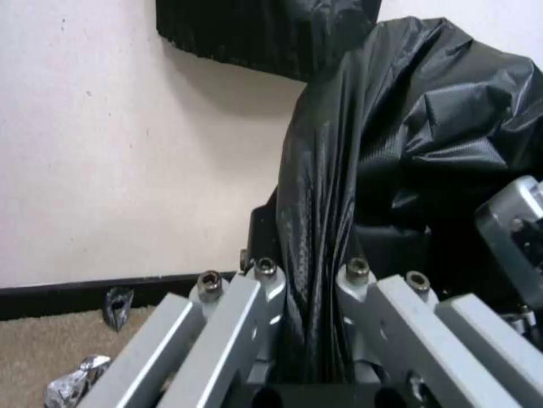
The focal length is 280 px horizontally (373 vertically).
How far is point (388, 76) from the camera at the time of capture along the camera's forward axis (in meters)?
0.136

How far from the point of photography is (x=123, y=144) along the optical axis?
0.432m

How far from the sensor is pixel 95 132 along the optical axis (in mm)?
413

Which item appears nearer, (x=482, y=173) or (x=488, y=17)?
(x=482, y=173)

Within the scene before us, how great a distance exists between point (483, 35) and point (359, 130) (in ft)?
1.900

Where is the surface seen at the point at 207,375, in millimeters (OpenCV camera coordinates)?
(-14, 29, 62)

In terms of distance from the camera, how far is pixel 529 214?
128 mm

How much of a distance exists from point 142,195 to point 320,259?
0.446 metres

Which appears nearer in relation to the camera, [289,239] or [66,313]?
[289,239]

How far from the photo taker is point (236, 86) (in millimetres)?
439

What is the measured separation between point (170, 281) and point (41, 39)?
367mm

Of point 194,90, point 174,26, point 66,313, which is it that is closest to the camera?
point 174,26

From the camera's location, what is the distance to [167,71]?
15.89 inches

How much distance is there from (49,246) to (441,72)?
1.911 feet

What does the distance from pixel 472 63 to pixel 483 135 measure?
0.095ft

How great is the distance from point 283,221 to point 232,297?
3.7cm

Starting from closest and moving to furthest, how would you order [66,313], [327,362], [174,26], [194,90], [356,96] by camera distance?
[327,362] < [356,96] < [174,26] < [194,90] < [66,313]

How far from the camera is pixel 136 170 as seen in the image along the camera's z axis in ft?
1.496

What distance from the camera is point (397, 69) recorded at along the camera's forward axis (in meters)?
0.137

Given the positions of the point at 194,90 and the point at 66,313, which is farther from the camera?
the point at 66,313

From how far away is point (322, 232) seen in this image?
0.105 metres

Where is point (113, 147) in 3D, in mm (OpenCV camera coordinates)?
(-243, -68, 429)

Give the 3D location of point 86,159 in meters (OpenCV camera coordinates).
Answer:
(-0.284, -0.054, 0.426)
